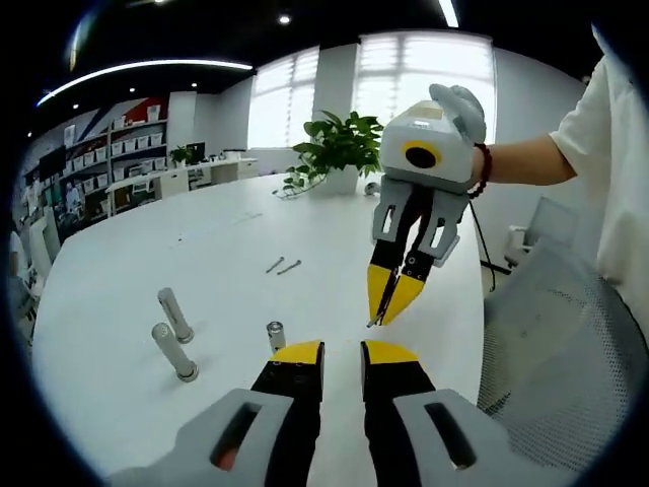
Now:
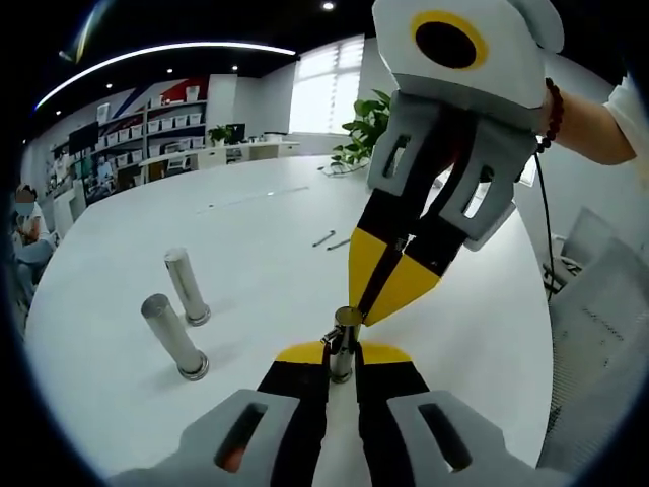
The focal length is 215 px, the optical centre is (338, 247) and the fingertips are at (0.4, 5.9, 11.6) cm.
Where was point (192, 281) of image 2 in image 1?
[178, 311]
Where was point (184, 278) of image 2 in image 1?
[172, 309]
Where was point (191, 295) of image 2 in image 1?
[178, 321]
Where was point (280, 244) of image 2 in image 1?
[242, 272]
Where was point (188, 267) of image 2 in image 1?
[174, 301]
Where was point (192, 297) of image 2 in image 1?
[179, 323]
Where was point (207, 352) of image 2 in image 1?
[196, 361]
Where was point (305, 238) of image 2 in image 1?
[261, 265]
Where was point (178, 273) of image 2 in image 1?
[168, 306]
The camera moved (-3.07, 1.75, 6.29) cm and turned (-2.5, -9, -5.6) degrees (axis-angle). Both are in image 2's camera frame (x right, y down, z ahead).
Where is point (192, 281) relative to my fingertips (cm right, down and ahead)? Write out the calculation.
In image 1: (178, 311)
Lens distortion: too large to triangulate
Depth by eye ≈ 13.6 cm
Right of the camera ≈ -11.3 cm
Down from the camera ≈ 2.6 cm
Offset = (right, down, depth) - fingertips = (-11.3, 2.6, 13.6) - (0.4, 5.9, 11.6) = (-11.7, -3.3, 2.0) cm
Between the fingers? no
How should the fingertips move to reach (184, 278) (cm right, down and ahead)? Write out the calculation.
In image 1: (172, 309)
Lens distortion: too large to triangulate
Depth by eye ≈ 12.7 cm
Right of the camera ≈ -11.4 cm
Down from the camera ≈ 2.3 cm
Offset = (right, down, depth) - fingertips = (-11.4, 2.3, 12.7) - (0.4, 5.9, 11.6) = (-11.8, -3.6, 1.1) cm
Between the fingers? no
